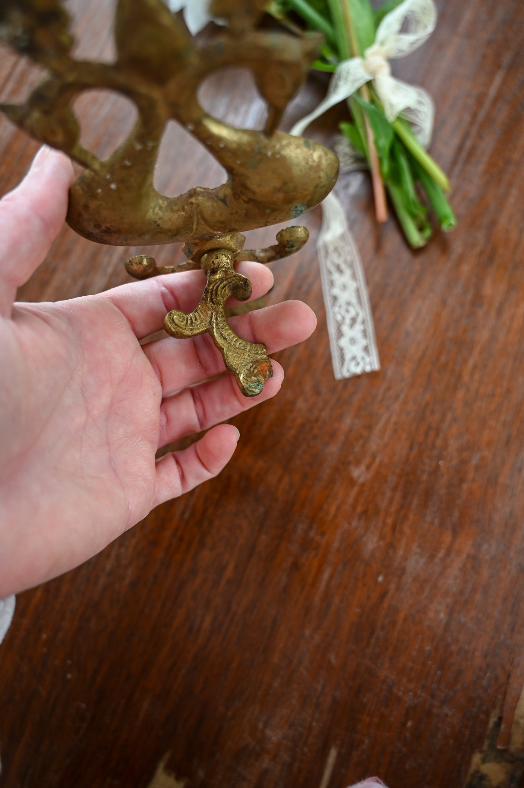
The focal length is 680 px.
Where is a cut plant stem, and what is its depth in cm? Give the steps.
Pixel: (374, 167)
Endpoints: (363, 85), (384, 221)
Size in pixels = √((384 - 363)² + (221 - 85)²) = 138 px
Real size ≈ 7.7 cm
Distance from the camera = focal length · real size / size in pixels = 680 · 7.7 / 138 = 37.9 cm
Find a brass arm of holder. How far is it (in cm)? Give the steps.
Pixel: (217, 299)
Endpoints: (215, 239), (245, 395)
Size in pixels = √((245 - 215)² + (395 - 239)²) = 159 px
Real size ≈ 6.8 cm
Distance from the camera = focal length · real size / size in pixels = 680 · 6.8 / 159 = 29.1 cm
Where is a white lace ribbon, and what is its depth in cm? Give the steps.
Pixel: (345, 295)
Endpoints: (329, 195), (358, 374)
Size in pixels = √((358 - 329)² + (374 - 195)²) = 181 px
Real size ≈ 10.1 cm
Distance from the camera = focal length · real size / size in pixels = 680 · 10.1 / 181 = 37.9 cm
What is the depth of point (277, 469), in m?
0.366
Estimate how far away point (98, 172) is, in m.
0.243
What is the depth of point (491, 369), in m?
0.377
